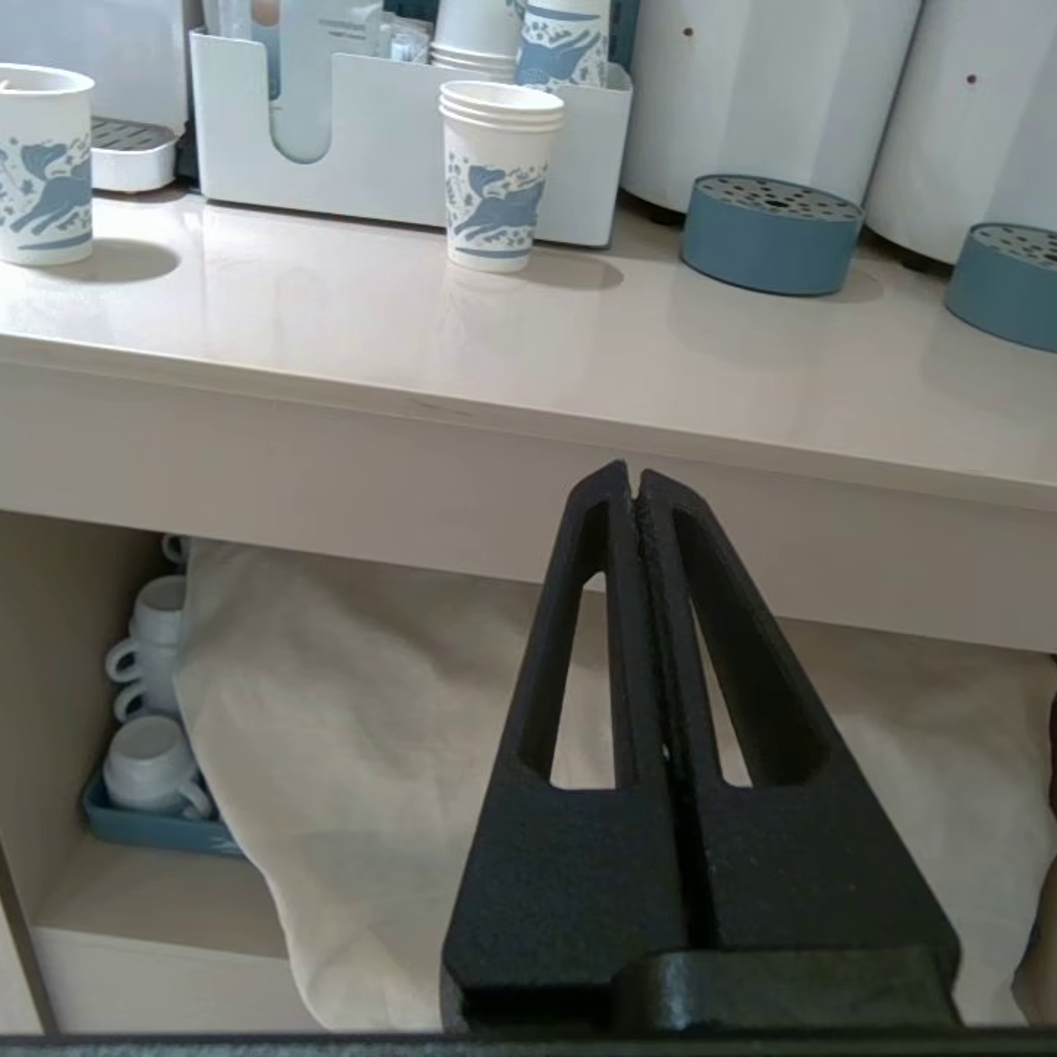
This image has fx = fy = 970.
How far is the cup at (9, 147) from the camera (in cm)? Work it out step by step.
Actual size ≈ 10.6 cm
Endpoints: (9, 63), (9, 262)
Size in pixels = 262 - 63 = 199 px
Distance from the camera = focal length * actual size / size in pixels = 970 * 10.6 / 199 = 51.7 cm
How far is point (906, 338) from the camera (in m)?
0.610
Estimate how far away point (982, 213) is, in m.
0.694
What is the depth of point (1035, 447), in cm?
49.7
